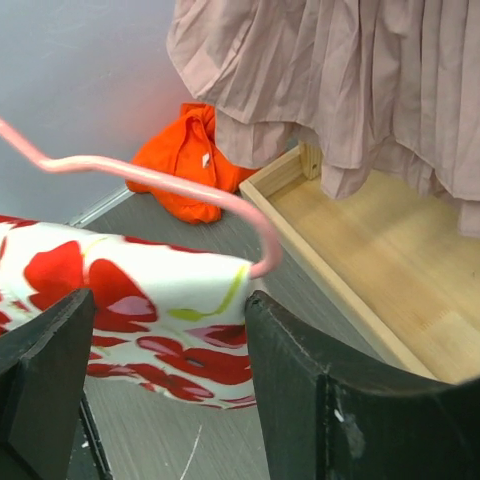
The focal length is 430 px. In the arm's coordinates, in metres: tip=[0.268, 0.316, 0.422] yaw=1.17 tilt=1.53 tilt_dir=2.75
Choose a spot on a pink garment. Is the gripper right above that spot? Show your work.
Pink garment: pixel (441, 92)
Spot straight below the gripper: (182, 318)
Error right in the picture ≈ 0.175 m
Error up in the picture ≈ 0.212 m
Picture right, in the arm's axes = (cos(yaw), sin(yaw)) = (cos(1.17), sin(1.17)) = (0.390, 0.921)
Picture up, in the arm's axes = (-sin(yaw), cos(yaw)) = (-0.921, 0.390)
Move = error right × picture right + error up × picture up = 0.175 × (0.390, 0.921) + 0.212 × (-0.921, 0.390) = (-0.127, 0.244) m
New position = tip + move = (0.268, 0.316) + (-0.127, 0.244) = (0.141, 0.560) m
Length of the move = √((-0.127)² + 0.244²) = 0.275 m
Lined up (within 0.02 m)? 0.275 ≥ 0.02, so no
